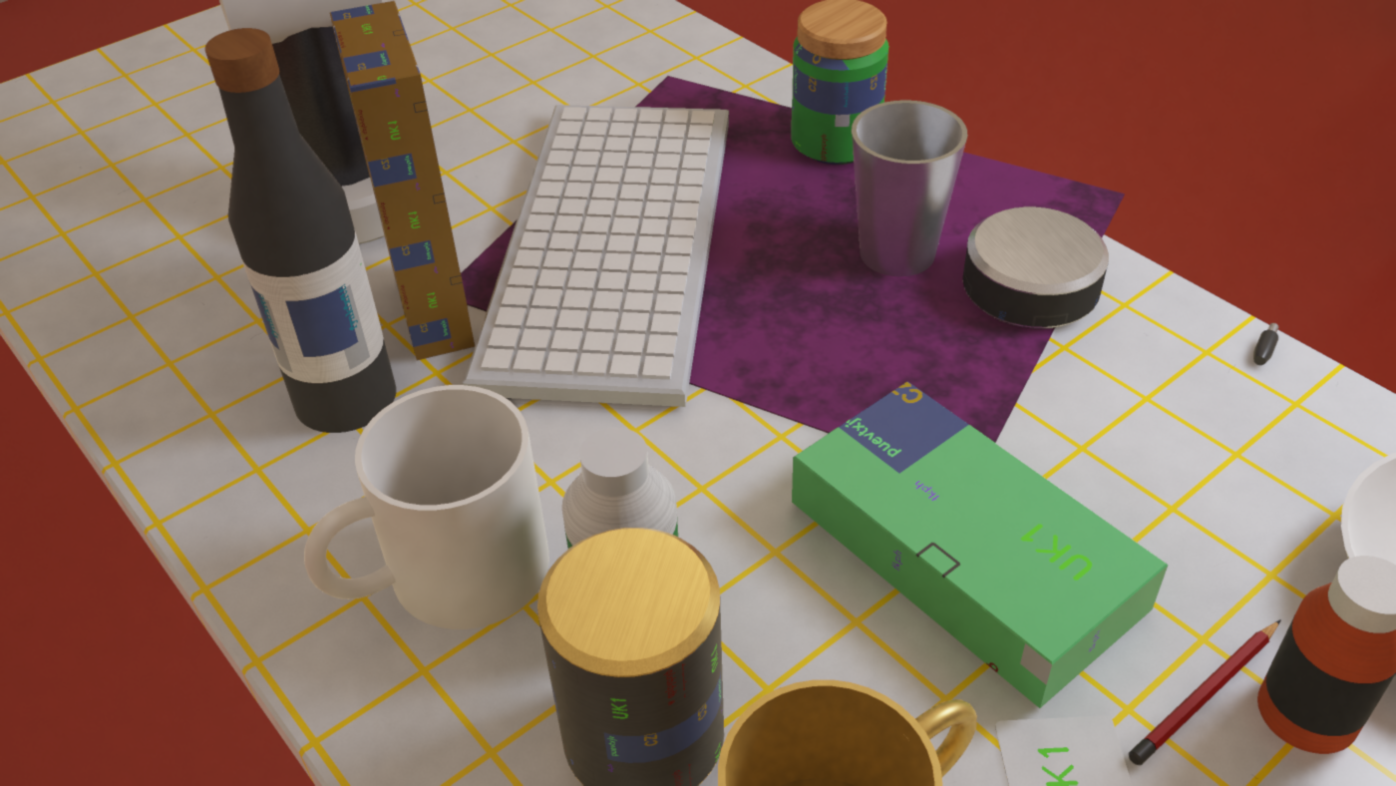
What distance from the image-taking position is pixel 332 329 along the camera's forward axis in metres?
0.697

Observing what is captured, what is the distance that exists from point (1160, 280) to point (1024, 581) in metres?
0.301

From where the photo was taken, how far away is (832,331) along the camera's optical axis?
2.610ft

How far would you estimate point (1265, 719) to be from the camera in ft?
1.949

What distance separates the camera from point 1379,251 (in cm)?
222.1

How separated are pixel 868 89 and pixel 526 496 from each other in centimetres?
41.5

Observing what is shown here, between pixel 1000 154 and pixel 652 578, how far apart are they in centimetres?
209.4

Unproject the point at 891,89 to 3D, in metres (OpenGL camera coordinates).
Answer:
(0.395, 0.618, -2.643)

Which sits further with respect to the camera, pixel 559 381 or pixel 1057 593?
pixel 559 381

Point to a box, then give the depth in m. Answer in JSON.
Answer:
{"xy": [404, 175], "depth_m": 0.701}

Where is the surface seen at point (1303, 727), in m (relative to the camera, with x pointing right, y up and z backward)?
(0.268, -0.148, -0.575)

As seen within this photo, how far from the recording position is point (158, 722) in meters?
1.624

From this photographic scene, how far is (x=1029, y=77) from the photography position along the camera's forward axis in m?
2.660

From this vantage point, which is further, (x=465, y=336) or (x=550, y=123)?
(x=550, y=123)

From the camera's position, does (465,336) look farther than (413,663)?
Yes

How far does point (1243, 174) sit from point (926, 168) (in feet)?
6.139

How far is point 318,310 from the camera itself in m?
0.686

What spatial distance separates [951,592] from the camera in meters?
0.614

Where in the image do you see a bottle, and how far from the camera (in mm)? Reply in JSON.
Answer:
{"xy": [298, 246], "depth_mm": 656}
